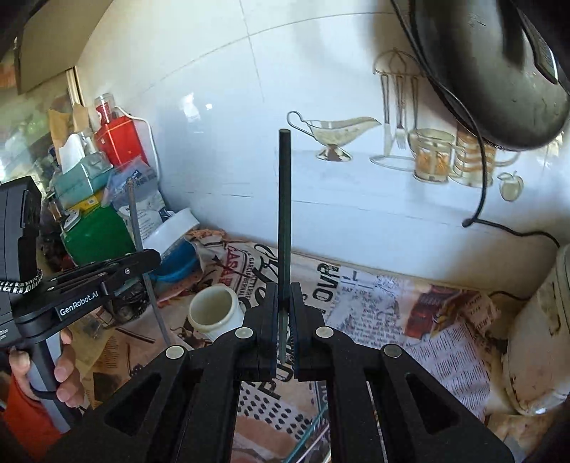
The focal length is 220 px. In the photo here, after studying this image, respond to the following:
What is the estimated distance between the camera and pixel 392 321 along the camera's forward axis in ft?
1.127

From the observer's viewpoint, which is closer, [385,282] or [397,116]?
[397,116]

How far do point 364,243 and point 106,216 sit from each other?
0.604 m

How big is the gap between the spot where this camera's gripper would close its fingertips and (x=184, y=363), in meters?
0.076

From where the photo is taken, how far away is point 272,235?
18.82 inches

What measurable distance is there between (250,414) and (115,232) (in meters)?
0.524

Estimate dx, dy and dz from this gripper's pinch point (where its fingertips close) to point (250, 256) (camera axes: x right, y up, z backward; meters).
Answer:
(-0.069, -0.015, -0.405)

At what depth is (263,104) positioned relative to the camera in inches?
11.61

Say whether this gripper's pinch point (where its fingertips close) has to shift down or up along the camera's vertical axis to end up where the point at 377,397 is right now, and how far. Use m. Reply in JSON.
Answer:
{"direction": "down", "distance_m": 0.021}

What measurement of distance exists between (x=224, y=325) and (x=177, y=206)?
42.1cm

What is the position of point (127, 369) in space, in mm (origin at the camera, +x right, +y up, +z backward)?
(-334, -296, -330)

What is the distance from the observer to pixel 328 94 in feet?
0.800

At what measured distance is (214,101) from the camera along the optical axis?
32.5cm

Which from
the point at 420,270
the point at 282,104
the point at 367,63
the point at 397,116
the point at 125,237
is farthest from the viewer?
the point at 125,237

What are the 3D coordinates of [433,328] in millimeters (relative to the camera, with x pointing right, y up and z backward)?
(284, -171, -306)

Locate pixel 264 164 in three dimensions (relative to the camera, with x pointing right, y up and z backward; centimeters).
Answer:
(-2.5, 12.4, -37.0)

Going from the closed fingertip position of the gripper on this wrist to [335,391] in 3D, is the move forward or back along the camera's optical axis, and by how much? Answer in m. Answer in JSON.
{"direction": "back", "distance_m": 0.079}

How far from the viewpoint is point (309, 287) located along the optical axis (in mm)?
449

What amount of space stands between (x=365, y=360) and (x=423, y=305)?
39.1 centimetres

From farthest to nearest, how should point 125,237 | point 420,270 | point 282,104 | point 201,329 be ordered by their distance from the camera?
point 125,237
point 420,270
point 201,329
point 282,104

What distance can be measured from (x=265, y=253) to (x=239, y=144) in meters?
0.231

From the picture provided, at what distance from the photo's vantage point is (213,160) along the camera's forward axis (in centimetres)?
42.0

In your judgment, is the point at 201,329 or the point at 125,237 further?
the point at 125,237

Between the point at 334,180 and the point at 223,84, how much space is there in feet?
0.805

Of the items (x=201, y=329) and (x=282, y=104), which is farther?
(x=201, y=329)

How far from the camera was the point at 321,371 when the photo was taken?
66mm

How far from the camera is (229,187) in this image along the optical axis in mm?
449
